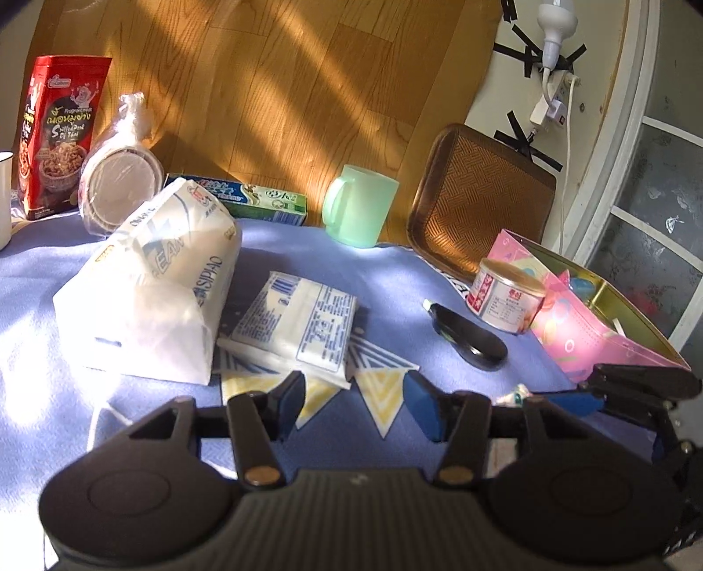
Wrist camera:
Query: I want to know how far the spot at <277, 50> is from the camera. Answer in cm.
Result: around 34.5 centimeters
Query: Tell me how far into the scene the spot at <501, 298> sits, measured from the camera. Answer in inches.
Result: around 12.5 inches
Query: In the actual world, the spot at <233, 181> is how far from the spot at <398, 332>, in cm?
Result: around 30.5 centimeters
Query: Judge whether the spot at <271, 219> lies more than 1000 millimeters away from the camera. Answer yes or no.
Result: no
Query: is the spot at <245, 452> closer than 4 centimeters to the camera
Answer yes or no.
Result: no
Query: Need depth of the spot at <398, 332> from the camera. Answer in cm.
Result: around 26.0 centimeters
